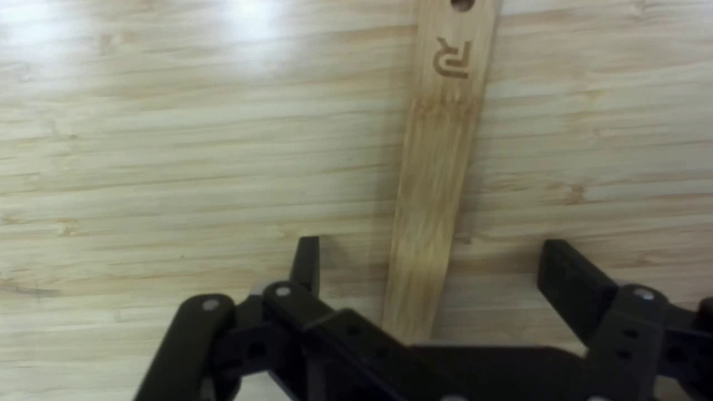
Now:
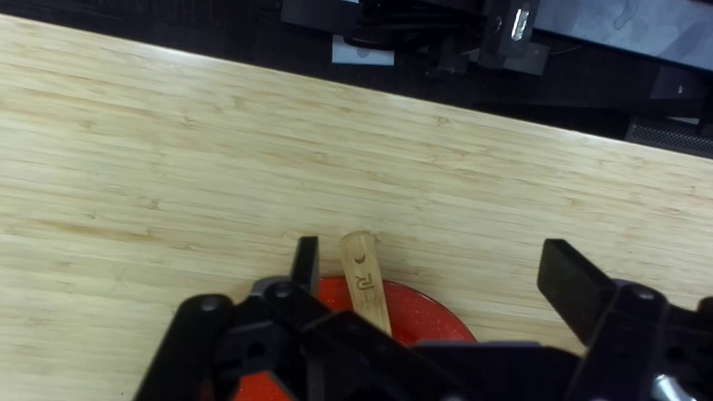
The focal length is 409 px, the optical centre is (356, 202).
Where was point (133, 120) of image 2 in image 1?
[543, 54]
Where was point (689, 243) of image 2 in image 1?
out of view
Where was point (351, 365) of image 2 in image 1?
on the gripper
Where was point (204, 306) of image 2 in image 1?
on the gripper
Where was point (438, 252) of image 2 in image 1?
out of view
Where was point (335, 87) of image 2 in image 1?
out of view
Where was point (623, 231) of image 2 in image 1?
out of view
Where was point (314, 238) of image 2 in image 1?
on the gripper
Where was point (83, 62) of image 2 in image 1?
out of view
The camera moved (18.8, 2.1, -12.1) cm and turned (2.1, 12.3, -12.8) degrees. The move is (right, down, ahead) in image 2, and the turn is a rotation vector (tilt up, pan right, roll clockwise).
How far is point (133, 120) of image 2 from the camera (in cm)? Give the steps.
In image 1: (543, 54)
Lens distortion: small
Without the rotation = (543, 54) rotated by (-2.1, -12.3, 12.8) degrees = (468, 113)
Disparity in x = 468 - 133 = 335 px
Pixels from centre = 468 - 356 = 112 px
Depth = (focal length * move right - pixels from centre * move ahead) / disparity = (409 * 18.8 - 112 * (-12.1)) / 335 = (7689.2 - (-1355.2)) / 335 = 9044.4 / 335 = 27.0 cm
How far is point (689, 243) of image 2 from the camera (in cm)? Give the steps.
In image 1: out of view, so can't triangulate
Depth by eye ~ 33.8 cm
